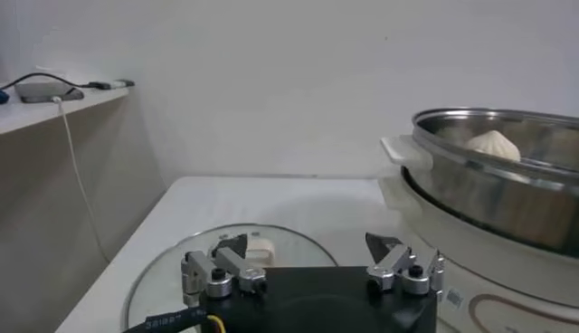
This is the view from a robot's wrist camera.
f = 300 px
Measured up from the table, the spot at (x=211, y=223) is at zero centimetres.
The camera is thirty-two centimetres above the table.
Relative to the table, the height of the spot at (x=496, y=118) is twenty-one centimetres.
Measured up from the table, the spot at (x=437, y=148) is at twenty-one centimetres.
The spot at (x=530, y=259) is fourteen centimetres above the table.
